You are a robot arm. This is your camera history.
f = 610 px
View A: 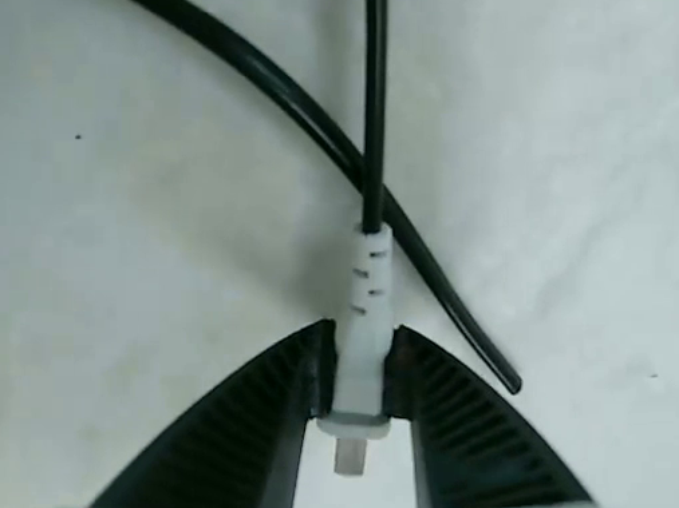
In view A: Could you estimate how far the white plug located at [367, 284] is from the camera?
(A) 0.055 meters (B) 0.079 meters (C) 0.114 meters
(C)
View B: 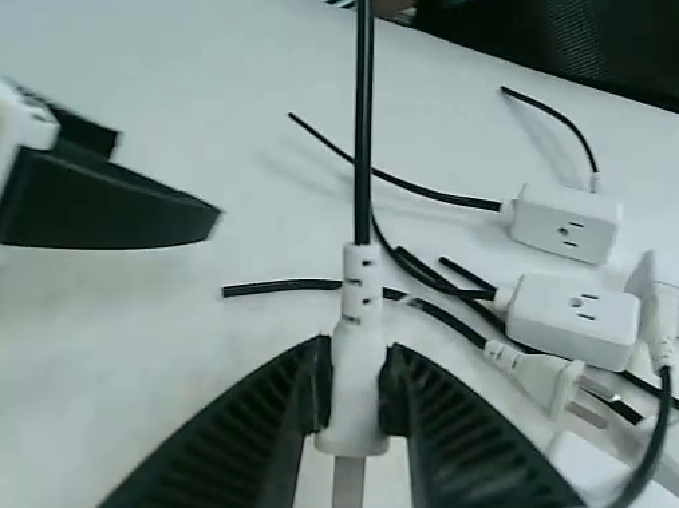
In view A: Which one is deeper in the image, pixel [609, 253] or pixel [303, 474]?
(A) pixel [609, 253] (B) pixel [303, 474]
(B)
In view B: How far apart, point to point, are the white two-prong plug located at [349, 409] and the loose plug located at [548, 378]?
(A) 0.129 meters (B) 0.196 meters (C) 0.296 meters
(A)
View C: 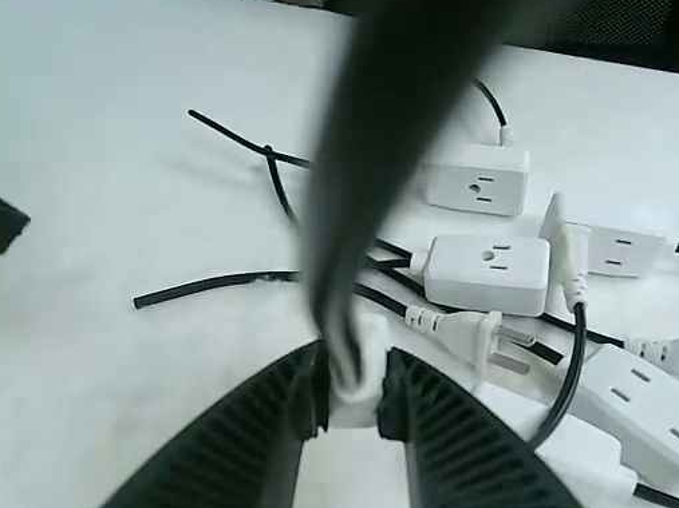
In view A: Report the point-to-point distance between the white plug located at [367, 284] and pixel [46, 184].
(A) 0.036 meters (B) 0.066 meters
(B)
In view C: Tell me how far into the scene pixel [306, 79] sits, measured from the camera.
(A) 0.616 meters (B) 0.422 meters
(B)
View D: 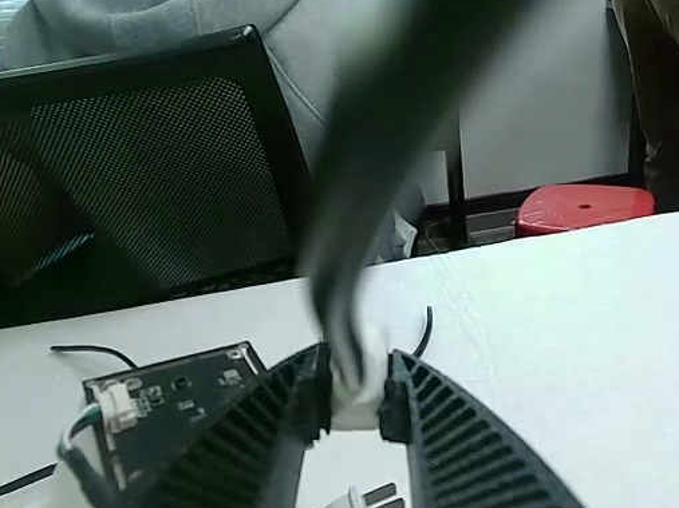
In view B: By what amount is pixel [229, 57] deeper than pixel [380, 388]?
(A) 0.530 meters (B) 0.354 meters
(B)
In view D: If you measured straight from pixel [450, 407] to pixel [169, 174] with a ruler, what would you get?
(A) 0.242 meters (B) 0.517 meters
(B)
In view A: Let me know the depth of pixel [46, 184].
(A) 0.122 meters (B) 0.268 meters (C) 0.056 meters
(A)
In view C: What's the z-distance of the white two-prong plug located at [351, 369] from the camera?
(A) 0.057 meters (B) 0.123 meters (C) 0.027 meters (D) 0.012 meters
(B)
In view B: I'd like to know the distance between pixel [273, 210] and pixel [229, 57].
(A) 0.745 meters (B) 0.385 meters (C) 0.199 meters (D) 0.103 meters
(C)
